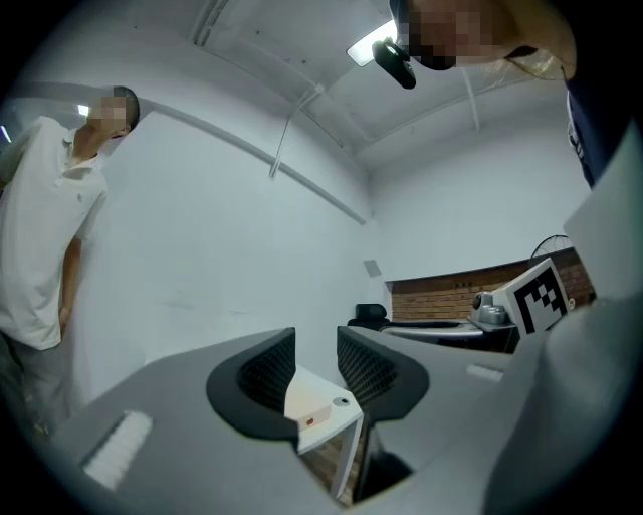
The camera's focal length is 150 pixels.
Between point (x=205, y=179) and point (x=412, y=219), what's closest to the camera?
point (x=205, y=179)
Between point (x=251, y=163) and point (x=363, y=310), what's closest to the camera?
point (x=251, y=163)
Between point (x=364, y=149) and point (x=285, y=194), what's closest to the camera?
point (x=285, y=194)
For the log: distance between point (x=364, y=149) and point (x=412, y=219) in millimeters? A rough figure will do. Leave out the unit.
1234
